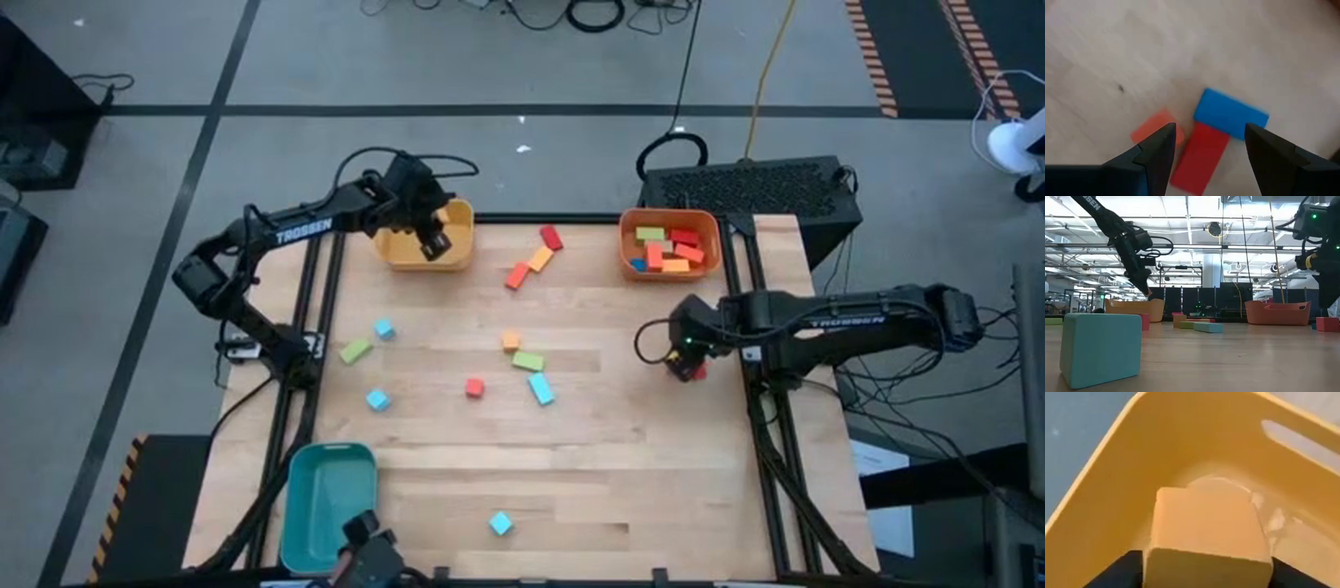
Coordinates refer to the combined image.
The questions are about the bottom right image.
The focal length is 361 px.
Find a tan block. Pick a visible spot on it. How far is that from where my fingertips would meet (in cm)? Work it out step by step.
Where the fingertips would meet: at (1196, 573), depth ≈ 11.0 cm
Tan block: at (1206, 568), depth ≈ 8.2 cm
Ahead = object depth - fingertip depth = 8.2 - 11.0 = -2.8 cm
Right of the fingertips ≈ 0.0 cm
Down from the fingertips ≈ -0.6 cm
Straight-line distance = sqrt(ahead^2 + right^2 + down^2) = sqrt((-2.8)^2 + 0.0^2 + (-0.6)^2) = 2.9 cm
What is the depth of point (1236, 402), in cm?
14.8
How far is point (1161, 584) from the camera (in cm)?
8.5
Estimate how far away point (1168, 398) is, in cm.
15.2
